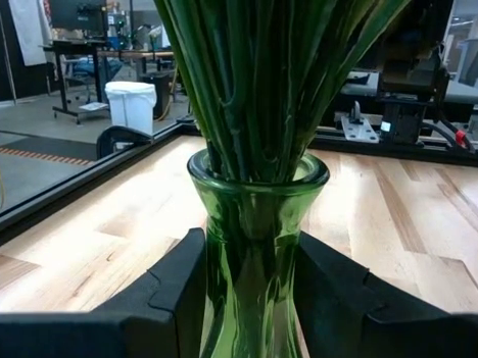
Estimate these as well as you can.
1. Is the vase within a radius of 8 centimetres around the gripper fingertips?
Yes
